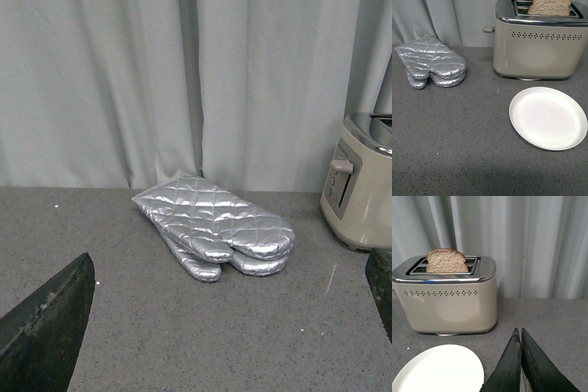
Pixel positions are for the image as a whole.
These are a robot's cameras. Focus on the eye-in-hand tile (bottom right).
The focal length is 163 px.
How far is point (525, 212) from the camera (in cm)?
51.5
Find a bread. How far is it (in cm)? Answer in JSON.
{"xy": [447, 262], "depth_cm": 39.1}
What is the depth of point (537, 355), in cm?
7.4
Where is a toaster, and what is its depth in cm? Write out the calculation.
Location: (445, 296)
Endpoints: (397, 295), (496, 295)
Size in pixels = 496 - 397 = 99 px
Actual size: about 23.8 cm
Depth = focal length * actual size / size in pixels = 163 * 23.8 / 99 = 39.2 cm
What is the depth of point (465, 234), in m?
0.53
